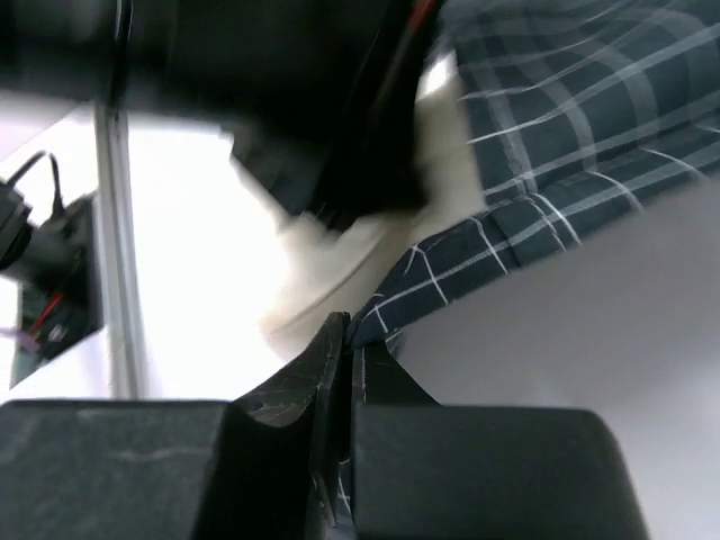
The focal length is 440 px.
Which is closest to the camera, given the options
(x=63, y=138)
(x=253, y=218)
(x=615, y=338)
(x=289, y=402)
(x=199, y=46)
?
(x=289, y=402)

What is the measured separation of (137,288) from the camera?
1.423ft

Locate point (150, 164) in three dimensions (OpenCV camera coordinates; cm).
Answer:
(-25.3, -12.0, 51.4)

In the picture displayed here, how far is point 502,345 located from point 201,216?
31.5cm

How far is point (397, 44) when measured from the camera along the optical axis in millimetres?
130

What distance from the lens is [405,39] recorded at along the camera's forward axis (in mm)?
130

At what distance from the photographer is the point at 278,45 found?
115mm

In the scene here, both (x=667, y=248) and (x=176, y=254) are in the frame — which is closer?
(x=667, y=248)

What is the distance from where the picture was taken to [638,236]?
0.930ft

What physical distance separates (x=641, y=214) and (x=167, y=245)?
0.414 metres

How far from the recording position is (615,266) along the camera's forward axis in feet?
0.923

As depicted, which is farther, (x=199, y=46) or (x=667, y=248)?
(x=667, y=248)

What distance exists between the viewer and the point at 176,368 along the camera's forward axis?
375 millimetres

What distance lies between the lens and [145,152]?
530 millimetres

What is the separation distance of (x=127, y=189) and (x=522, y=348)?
46.4 cm

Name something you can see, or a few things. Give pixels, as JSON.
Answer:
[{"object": "check cloth", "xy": [563, 123]}]

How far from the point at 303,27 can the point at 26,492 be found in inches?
4.66

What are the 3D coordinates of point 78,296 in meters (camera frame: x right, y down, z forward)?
(-0.297, 0.030, 0.451)
